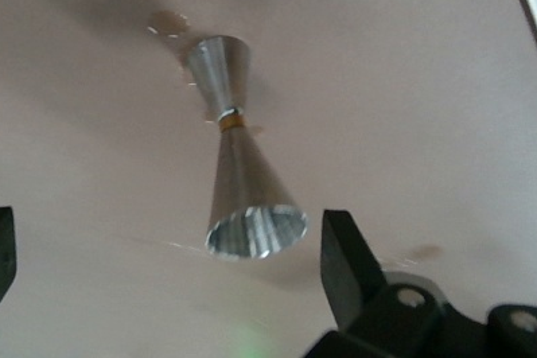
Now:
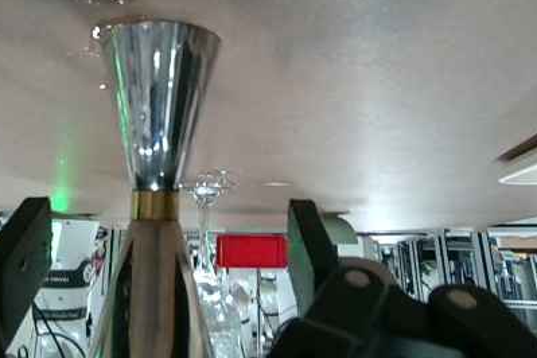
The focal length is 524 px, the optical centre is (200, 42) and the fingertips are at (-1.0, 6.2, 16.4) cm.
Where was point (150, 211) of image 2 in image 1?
[224, 125]
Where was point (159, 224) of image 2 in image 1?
[230, 130]
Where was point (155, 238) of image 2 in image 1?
[234, 141]
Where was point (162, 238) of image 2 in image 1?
[235, 141]
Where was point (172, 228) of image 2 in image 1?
[244, 136]
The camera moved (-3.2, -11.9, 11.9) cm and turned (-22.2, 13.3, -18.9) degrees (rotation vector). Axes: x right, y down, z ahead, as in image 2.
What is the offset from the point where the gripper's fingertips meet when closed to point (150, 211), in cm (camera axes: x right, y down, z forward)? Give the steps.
Same point in image 1: (224, 125)
Lens distortion: small
Without the rotation = (224, 125) rotated by (22.2, -13.3, 18.9) degrees = (107, -96)
Parallax in y = -96 - 211 = -307 px
Pixels from centre = -96 - 42 = -138 px
Depth = (focal length × move down - pixels from centre × move ahead) / parallax = (524 × (-11.9) - (-138) × 11.9) / (-307) = (-6235.6 - (-1642.2)) / (-307) = -4593.4 / (-307) = 15.0 cm
Right of the camera = (x - centre x) × depth / focal length = (150 - 200) × 15.0 / 524 = -1.4 cm
Down from the camera = (y - centre y) × depth / focal length = (211 - 42) × 15.0 / 524 = 4.8 cm
From the fingertips = (right, down, depth) - fingertips = (-1.4, 4.8, 15.0) - (-1.0, 6.2, 16.4) = (-0.4, -1.4, -1.4) cm
If I closed now, would that point be between the fingertips? maybe
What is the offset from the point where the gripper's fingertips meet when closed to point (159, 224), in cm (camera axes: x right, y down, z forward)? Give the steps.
Same point in image 1: (230, 130)
Lens distortion: small
Without the rotation = (230, 130) rotated by (22.2, -13.3, 18.9) degrees = (111, -89)
Parallax in y = -89 - 224 = -313 px
Pixels from centre = -89 - 42 = -131 px
Depth = (focal length × move down - pixels from centre × move ahead) / parallax = (524 × (-11.9) - (-131) × 11.9) / (-313) = (-6235.6 - (-1558.9)) / (-313) = -4676.7 / (-313) = 14.9 cm
Right of the camera = (x - centre x) × depth / focal length = (159 - 200) × 14.9 / 524 = -1.2 cm
Down from the camera = (y - centre y) × depth / focal length = (224 - 42) × 14.9 / 524 = 5.2 cm
From the fingertips = (right, down, depth) - fingertips = (-1.2, 5.2, 14.9) - (-1.0, 6.2, 16.4) = (-0.2, -1.0, -1.5) cm
If I closed now, would that point be between the fingertips? maybe
